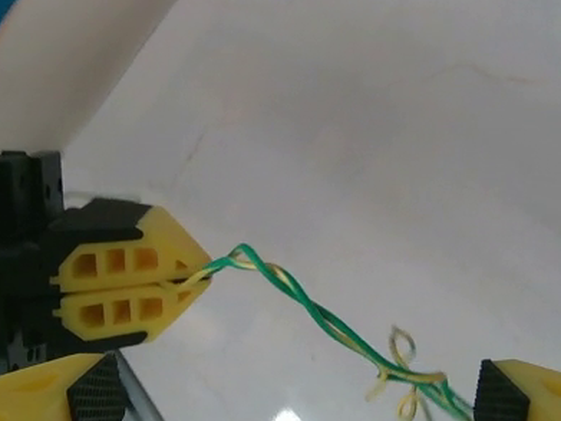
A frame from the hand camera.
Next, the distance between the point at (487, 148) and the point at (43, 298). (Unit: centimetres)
33.7 centimeters
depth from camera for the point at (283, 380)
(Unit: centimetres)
46.7 centimeters
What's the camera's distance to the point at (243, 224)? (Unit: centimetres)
54.0 centimeters
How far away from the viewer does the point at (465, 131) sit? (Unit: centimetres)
44.5 centimeters
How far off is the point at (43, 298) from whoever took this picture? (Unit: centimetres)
22.7 centimeters
